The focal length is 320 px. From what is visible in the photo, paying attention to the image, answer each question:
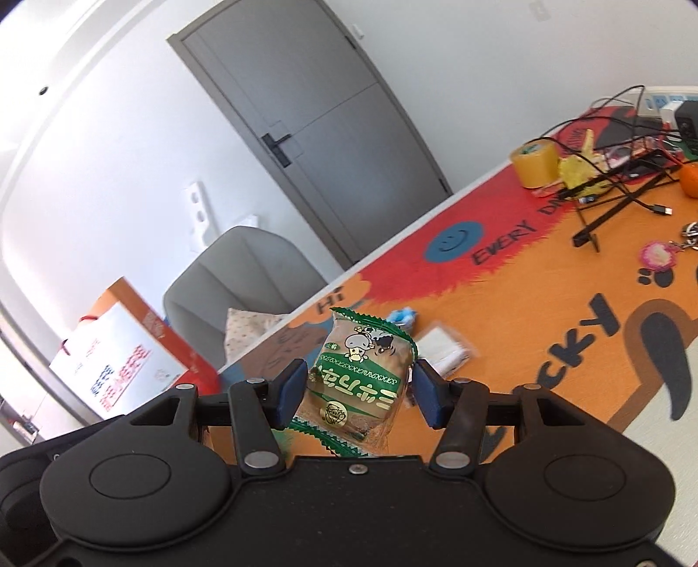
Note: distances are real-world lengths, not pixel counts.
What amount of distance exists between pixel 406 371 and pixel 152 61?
220.3 cm

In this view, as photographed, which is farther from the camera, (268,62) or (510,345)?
(268,62)

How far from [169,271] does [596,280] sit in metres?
2.137

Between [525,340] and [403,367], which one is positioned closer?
[403,367]

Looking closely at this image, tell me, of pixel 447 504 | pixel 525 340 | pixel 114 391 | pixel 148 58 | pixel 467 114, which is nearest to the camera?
pixel 447 504

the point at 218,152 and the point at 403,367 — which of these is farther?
the point at 218,152

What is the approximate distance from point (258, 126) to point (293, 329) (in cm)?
154.2

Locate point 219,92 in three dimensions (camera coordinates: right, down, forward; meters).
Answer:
(-0.795, -1.114, 1.493)

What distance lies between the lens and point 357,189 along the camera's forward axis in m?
1.898

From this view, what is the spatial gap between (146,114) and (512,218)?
2.022 m

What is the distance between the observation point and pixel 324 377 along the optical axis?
128 mm

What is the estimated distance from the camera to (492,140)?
1153mm

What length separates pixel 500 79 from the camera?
2.702 feet

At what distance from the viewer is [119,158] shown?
1.481 m

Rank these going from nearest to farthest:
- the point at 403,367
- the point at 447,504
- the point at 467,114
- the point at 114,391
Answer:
the point at 447,504 < the point at 403,367 < the point at 114,391 < the point at 467,114

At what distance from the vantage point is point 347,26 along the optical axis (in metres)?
1.437

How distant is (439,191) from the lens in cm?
199.9

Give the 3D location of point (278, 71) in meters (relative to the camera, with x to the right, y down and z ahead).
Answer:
(-0.458, -1.228, 1.521)

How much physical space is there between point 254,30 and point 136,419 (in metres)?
2.078

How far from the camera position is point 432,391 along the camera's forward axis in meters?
0.101

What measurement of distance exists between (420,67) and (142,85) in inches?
62.82

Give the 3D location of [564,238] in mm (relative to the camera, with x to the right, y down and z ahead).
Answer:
(232, -55, 312)

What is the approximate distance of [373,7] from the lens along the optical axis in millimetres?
1058
